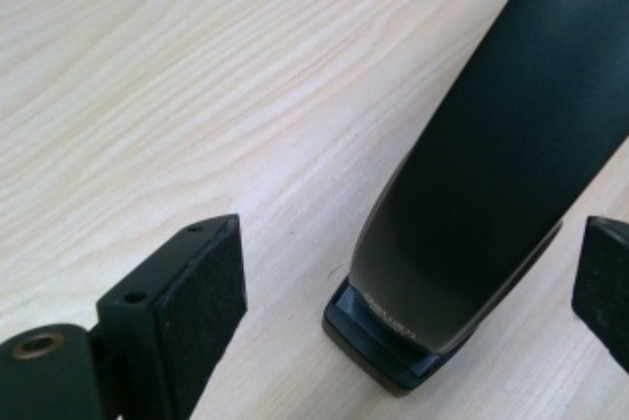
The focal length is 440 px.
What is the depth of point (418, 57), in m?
0.24
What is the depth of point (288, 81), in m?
0.23
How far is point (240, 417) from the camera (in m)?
0.16
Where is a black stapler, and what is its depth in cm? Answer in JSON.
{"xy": [576, 61], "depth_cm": 8.4}
